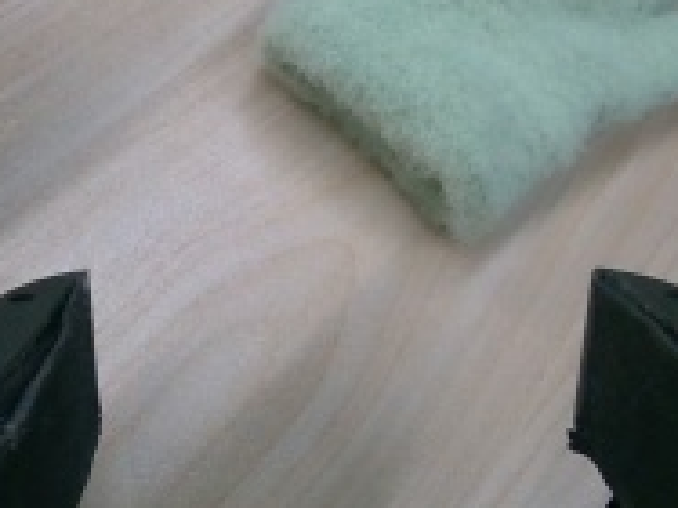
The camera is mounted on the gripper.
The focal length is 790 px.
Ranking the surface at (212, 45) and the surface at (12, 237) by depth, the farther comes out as the surface at (212, 45).
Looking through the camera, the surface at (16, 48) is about 14 cm away.
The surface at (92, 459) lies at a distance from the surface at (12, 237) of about 4 cm.
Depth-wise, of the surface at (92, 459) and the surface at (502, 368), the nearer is the surface at (92, 459).
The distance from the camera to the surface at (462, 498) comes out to 13 cm.
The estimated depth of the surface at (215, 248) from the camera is 14 cm.
